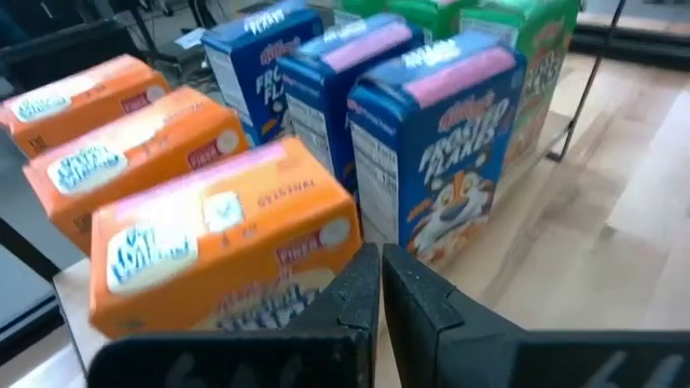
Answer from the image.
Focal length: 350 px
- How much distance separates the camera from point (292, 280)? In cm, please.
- approximately 10.5cm
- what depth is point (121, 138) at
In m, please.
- approximately 0.130m
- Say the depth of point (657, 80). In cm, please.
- approximately 43.1cm
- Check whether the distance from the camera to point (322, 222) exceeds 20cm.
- no
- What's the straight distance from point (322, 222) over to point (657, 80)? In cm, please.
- approximately 53.6cm
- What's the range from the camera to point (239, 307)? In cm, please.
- approximately 10.0cm
